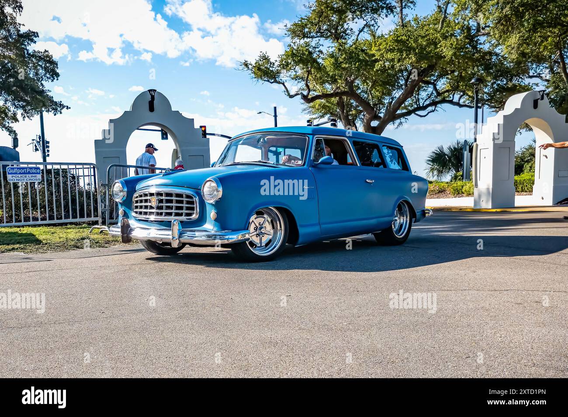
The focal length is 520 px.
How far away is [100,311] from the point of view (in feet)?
14.8

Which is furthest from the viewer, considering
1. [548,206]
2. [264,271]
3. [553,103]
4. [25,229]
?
[553,103]

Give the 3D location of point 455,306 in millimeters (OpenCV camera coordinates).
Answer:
(1502, 863, 4535)

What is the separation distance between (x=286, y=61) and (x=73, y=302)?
25.1 m

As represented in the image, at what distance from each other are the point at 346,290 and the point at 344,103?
104 ft

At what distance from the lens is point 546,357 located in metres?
3.23

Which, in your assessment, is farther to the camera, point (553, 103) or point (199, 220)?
point (553, 103)

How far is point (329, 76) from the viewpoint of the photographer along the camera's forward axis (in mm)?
28125

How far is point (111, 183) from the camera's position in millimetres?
12742

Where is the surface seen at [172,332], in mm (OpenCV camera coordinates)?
(-822, 918, 3824)

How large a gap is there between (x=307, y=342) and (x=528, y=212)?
16.4 meters

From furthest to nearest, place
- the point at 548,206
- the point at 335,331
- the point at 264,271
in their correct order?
the point at 548,206
the point at 264,271
the point at 335,331

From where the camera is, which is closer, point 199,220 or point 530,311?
point 530,311

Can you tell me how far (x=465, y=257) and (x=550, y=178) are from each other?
16.5 m

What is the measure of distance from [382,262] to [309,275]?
4.69ft

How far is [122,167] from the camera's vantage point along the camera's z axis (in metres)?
12.4

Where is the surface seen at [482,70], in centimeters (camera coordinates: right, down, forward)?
(1080, -751, 2820)

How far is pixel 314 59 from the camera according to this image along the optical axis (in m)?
28.0

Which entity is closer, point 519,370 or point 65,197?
point 519,370

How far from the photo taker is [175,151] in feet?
60.9

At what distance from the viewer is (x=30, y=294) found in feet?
17.1

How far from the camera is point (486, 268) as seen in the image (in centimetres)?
647

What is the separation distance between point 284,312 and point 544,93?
19852 mm
